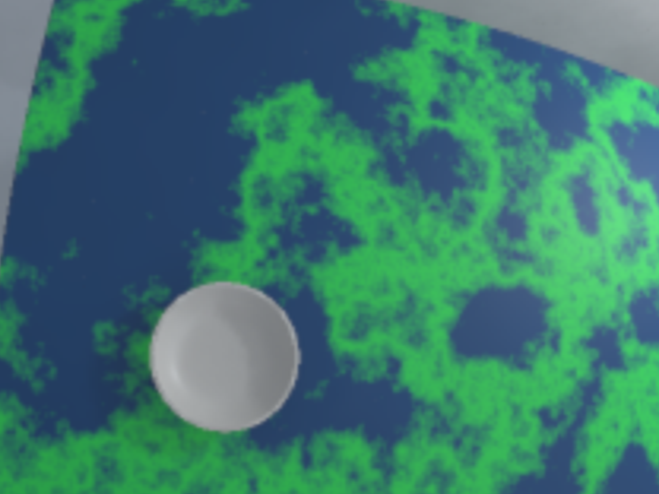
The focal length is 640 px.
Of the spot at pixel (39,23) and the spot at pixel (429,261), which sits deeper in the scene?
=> The spot at pixel (39,23).
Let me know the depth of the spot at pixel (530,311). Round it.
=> Around 53 cm.
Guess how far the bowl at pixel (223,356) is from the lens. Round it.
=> Around 44 cm.
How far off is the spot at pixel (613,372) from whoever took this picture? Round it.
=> Around 54 cm.
